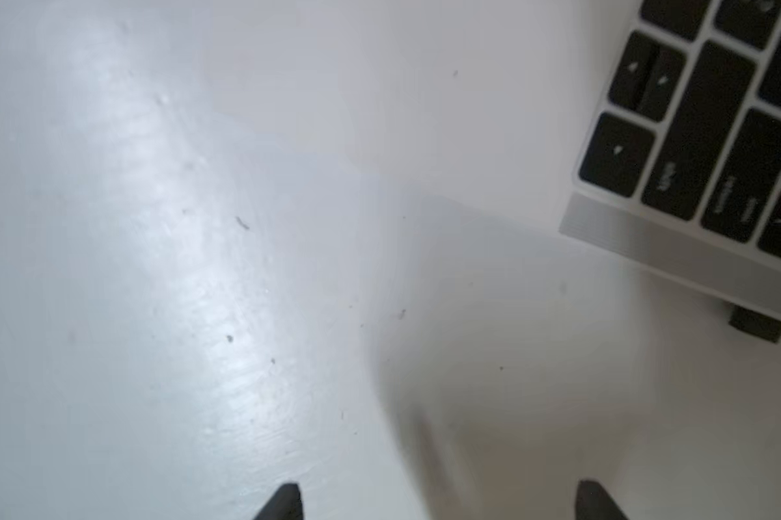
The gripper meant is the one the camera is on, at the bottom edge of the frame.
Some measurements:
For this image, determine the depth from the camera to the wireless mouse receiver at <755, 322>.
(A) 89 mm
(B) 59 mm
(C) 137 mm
(C)
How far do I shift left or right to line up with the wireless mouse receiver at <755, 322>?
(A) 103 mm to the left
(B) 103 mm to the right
(B)
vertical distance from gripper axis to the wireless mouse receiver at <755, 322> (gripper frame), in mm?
13 mm up
